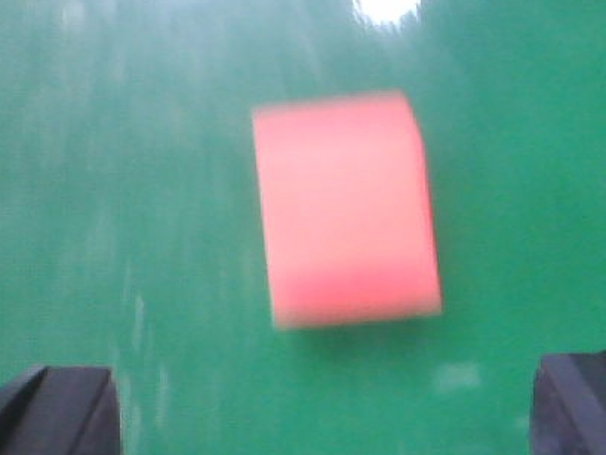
Compare the depth of the cube at column 345, row 208 and the spot at column 49, row 169. Which is farther?
Looks like the spot at column 49, row 169.
For this image, determine the depth of the spot at column 147, row 11.
18.8 centimeters, roughly.
Estimate the camera's range to the spot at column 177, row 389.
Looks like 18.1 centimeters.
how about the spot at column 569, row 294, is it farther than 22 centimeters from the camera
True or false?
false
What is the depth value of the spot at column 550, row 61?
Somewhere near 18.1 centimeters.
In three-dimensional space, how far apart are the spot at column 177, row 389 and the cube at column 345, row 208?
About 6.6 centimeters, straight-line.
Distance from the spot at column 569, row 294 to the spot at column 45, row 289?
About 12.8 centimeters apart.
I'd like the distance from the camera to the spot at column 185, row 153.
Depth: 18.5 centimeters.
